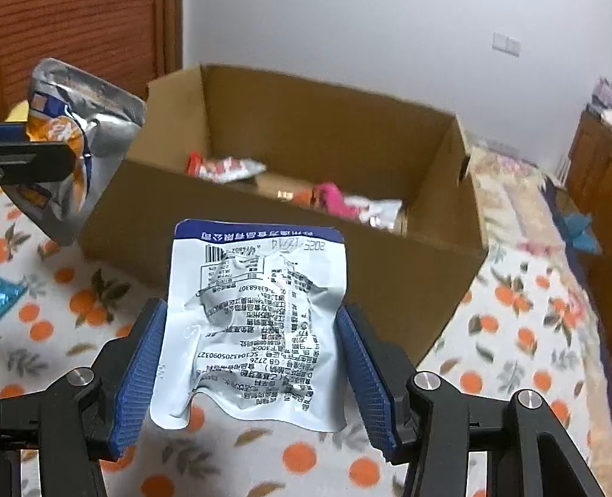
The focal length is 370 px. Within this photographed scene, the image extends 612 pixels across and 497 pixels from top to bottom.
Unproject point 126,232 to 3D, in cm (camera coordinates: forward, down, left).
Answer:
(24.8, -1.0, 13.1)

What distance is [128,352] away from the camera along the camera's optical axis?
83 millimetres

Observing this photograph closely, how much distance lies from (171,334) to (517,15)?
2157mm

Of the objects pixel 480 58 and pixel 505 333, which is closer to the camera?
pixel 505 333

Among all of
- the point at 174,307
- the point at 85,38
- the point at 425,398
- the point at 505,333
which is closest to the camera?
the point at 425,398

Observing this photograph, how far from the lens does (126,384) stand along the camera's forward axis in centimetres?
7.4

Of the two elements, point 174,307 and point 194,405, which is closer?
point 174,307

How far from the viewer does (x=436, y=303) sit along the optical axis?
199mm

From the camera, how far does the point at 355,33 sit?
1.762 meters

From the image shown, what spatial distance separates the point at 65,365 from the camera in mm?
210

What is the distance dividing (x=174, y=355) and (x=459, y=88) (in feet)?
6.936

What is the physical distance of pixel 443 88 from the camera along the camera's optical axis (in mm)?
1815

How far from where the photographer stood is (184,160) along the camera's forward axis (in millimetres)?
401

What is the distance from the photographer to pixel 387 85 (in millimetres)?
1903

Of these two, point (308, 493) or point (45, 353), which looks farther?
point (45, 353)

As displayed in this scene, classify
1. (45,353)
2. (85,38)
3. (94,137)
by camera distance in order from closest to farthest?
(94,137) < (45,353) < (85,38)

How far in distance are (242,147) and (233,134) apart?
0.020m

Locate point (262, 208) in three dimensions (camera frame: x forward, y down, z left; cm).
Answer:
(19.2, -2.1, 2.3)

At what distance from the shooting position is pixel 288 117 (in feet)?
1.307

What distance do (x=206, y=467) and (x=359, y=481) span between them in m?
0.091

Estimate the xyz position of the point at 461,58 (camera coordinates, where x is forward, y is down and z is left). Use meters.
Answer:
(1.679, -0.990, -0.882)

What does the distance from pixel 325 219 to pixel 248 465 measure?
15.0cm

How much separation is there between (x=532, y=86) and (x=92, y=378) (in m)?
2.245
